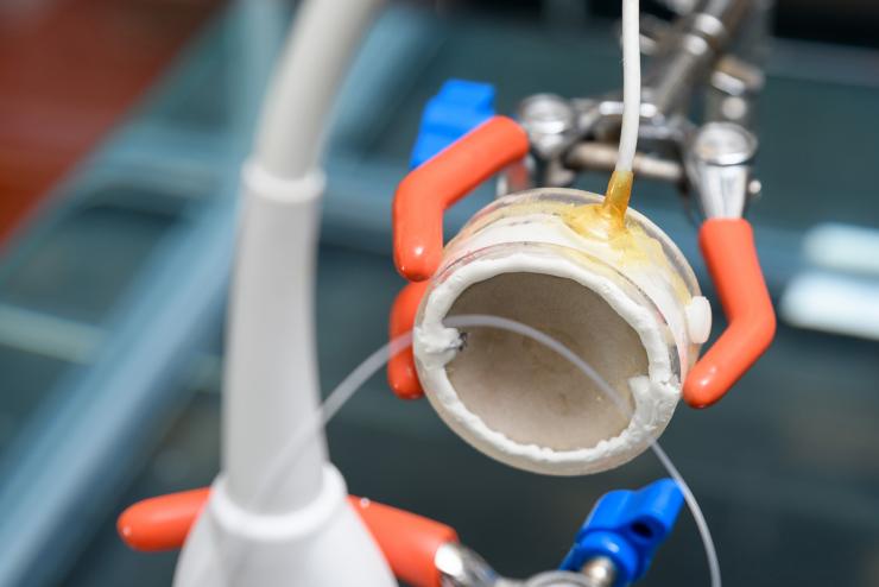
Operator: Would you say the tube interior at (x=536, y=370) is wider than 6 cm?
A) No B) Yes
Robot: A
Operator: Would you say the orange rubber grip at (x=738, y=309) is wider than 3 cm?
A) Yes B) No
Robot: B
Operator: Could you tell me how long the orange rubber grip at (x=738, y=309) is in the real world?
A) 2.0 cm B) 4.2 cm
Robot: B
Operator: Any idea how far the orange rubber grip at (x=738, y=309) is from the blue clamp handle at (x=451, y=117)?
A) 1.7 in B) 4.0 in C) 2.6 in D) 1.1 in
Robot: B
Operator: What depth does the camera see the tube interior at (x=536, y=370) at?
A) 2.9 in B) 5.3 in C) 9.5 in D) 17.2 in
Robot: D
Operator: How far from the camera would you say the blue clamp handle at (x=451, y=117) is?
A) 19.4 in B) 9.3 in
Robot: A
